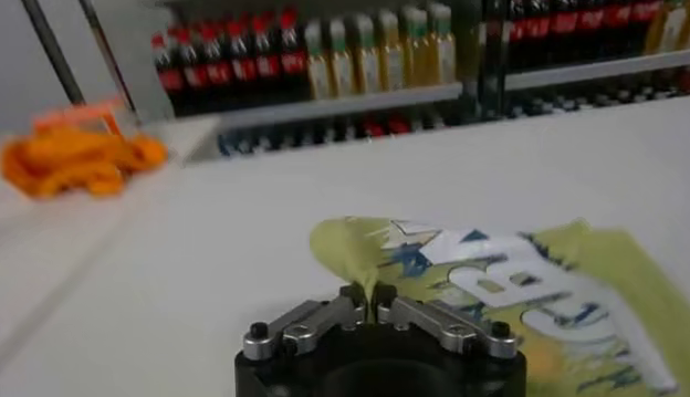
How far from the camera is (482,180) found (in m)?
0.445

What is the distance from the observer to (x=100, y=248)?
0.427 metres

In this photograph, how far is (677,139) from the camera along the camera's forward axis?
467 millimetres

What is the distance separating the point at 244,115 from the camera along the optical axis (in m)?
1.060

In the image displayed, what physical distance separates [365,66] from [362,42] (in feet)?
0.211

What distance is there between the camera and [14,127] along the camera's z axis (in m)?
1.663

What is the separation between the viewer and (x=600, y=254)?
308 millimetres

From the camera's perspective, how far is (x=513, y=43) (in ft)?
3.324

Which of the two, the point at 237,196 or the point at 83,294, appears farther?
the point at 237,196

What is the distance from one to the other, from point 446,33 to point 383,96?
240 millimetres

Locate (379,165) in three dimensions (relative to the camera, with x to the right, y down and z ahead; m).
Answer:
(0.049, -0.046, 0.513)

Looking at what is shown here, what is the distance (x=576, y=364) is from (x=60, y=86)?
2046 mm

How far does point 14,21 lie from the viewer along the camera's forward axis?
1.471 metres

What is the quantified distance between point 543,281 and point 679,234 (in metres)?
0.148

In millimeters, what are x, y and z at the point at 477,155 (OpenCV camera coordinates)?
(182, -59, 501)

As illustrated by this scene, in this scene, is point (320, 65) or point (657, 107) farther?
point (320, 65)

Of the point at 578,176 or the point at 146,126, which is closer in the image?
the point at 578,176

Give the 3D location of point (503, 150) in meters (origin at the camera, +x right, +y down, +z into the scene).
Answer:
(0.218, -0.065, 0.500)

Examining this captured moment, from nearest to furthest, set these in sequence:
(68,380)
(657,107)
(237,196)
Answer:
(68,380) → (237,196) → (657,107)

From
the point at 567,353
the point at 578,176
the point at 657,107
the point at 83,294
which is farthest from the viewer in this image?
the point at 657,107

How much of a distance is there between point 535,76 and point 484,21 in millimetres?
259

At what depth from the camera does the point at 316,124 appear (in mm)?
1305

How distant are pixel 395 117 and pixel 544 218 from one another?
0.884 metres
